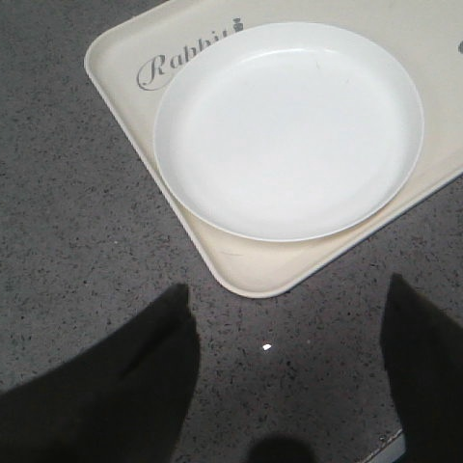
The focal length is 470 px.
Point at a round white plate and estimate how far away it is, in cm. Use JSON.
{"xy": [288, 130], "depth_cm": 33.7}
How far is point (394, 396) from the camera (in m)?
0.112
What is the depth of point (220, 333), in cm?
27.6
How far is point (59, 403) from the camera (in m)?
0.068
